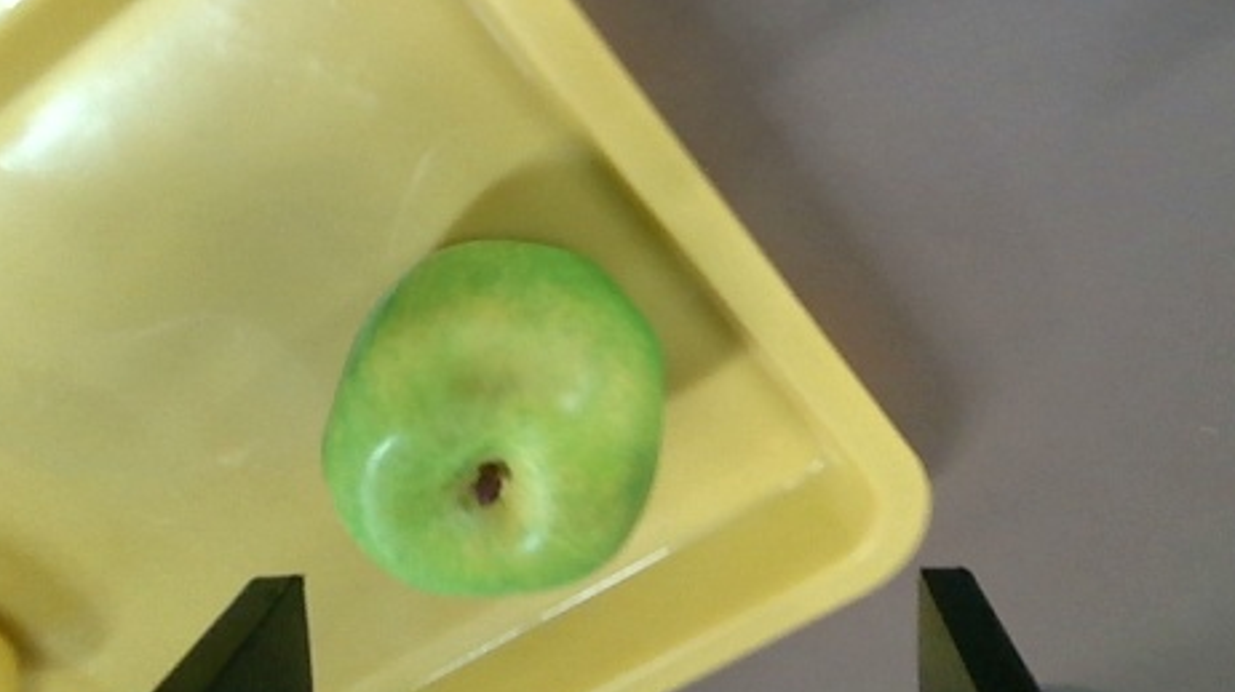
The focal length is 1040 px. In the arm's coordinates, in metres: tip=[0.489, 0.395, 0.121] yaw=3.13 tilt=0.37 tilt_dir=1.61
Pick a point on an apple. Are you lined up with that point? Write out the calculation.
Apple: pixel (495, 418)
Where the gripper would land: (622, 333)
Offset right in the picture ≈ -0.026 m
Offset up in the picture ≈ -0.007 m
Picture right, in the arm's axes = (cos(yaw), sin(yaw)) = (cos(3.13), sin(3.13)) = (-1.000, 0.012)
Picture up, in the arm's axes = (-sin(yaw), cos(yaw)) = (-0.012, -1.000)
Move = offset right × picture right + offset up × picture up = -0.026 × (-1.000, 0.012) + (-0.007) × (-0.012, -1.000) = (0.026, 0.007) m
Goal = tip + move = (0.489, 0.395) + (0.026, 0.007) = (0.515, 0.402) m
Length of the move = √(0.026² + 0.007²) = 0.027 m
Lined up (within 0.02 m)? 0.027 ≥ 0.02, so no
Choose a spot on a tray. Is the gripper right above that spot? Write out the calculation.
Tray: pixel (143, 185)
Where the gripper would land: (622, 333)
Offset right in the picture ≈ -0.118 m
Offset up in the picture ≈ 0.019 m
Picture right, in the arm's axes = (cos(yaw), sin(yaw)) = (cos(3.13), sin(3.13)) = (-1.000, 0.012)
Picture up, in the arm's axes = (-sin(yaw), cos(yaw)) = (-0.012, -1.000)
Move = offset right × picture right + offset up × picture up = -0.118 × (-1.000, 0.012) + 0.019 × (-0.012, -1.000) = (0.118, -0.020) m
Goal = tip + move = (0.489, 0.395) + (0.118, -0.020) = (0.607, 0.375) m
Length of the move = √(0.118² + (-0.020)²) = 0.120 m
Lined up (within 0.02 m)? 0.120 ≥ 0.02, so no
